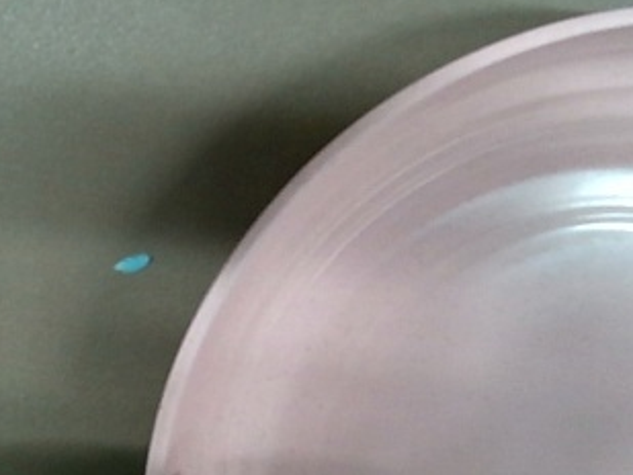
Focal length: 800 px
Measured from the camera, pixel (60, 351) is 6.5 in away.
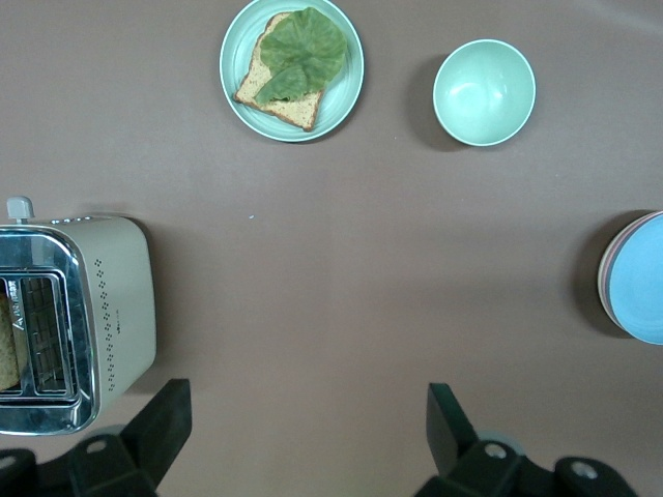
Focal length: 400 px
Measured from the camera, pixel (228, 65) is 21.9 in away.
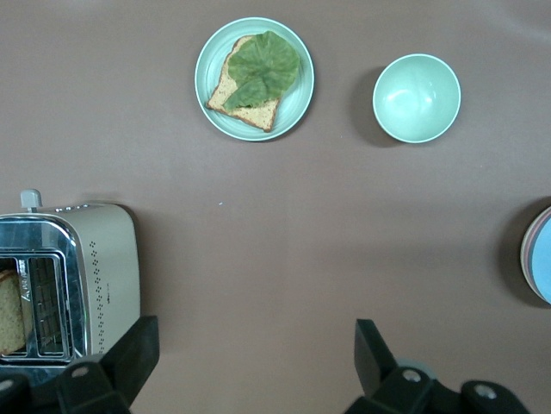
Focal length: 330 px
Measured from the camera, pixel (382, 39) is 21.9 in away.
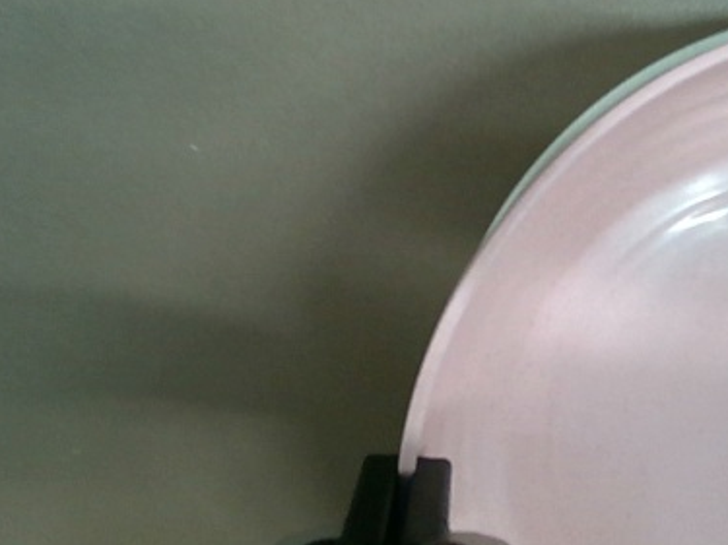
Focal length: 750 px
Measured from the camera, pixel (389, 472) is 6.1 in away.
